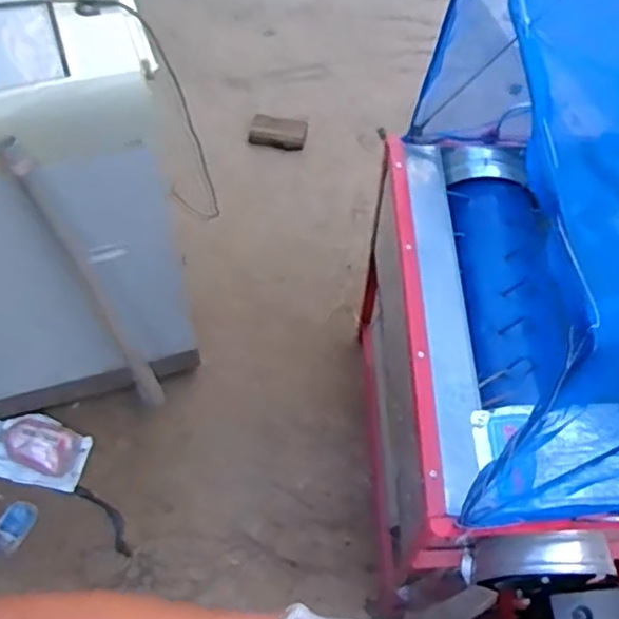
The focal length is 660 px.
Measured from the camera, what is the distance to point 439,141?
48.93 inches

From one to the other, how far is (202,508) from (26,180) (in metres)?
0.89

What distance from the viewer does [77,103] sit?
1.05 metres

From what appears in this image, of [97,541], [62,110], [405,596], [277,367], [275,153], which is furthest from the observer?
[275,153]

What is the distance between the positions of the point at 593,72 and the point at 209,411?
1199mm

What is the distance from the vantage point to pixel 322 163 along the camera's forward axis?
2.23 m

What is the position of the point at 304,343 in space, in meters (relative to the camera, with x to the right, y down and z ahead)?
(-0.014, 0.098, 1.883)

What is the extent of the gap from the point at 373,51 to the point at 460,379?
1993 mm

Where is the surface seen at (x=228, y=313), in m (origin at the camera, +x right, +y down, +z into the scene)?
(-0.222, 0.014, 1.834)

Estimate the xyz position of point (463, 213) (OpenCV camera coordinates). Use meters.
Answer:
(0.299, -0.185, 1.275)

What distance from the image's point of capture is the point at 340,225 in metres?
2.01

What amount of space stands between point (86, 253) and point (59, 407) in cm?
62.2

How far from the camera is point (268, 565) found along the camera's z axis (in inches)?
61.14

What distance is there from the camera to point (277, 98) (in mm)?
2298

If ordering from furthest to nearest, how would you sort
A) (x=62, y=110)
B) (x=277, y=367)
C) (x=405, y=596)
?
(x=277, y=367), (x=405, y=596), (x=62, y=110)

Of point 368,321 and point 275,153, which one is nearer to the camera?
point 368,321

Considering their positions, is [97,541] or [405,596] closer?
[405,596]

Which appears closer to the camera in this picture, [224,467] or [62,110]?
[62,110]

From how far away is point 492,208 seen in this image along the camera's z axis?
50.14 inches

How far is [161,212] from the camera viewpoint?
4.155 feet

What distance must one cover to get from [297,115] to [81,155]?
1.29 meters

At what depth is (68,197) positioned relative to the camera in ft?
3.75

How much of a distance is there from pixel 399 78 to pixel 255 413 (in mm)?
1429
